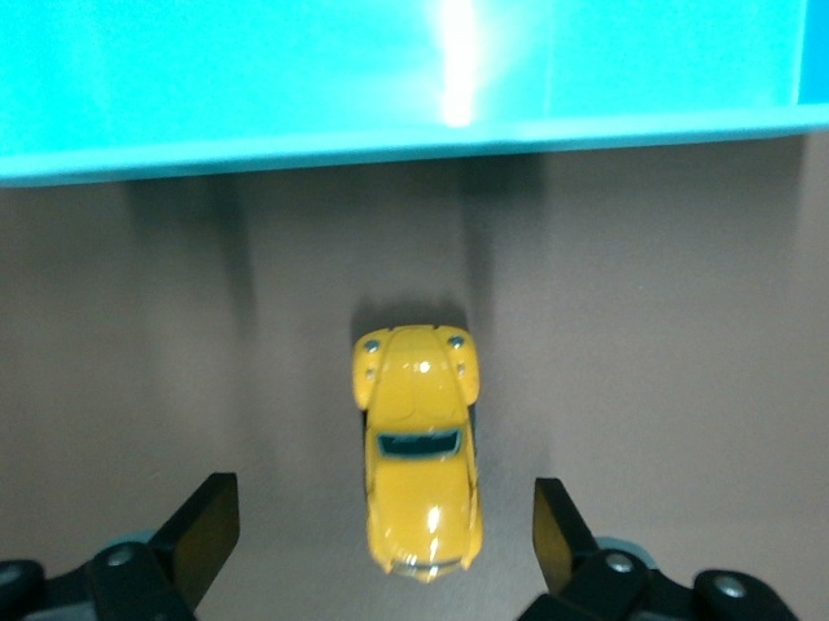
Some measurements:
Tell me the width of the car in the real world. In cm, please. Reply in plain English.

The car is roughly 3.9 cm across.

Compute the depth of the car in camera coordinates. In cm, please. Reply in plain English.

The range from the camera to the car is 17.1 cm.

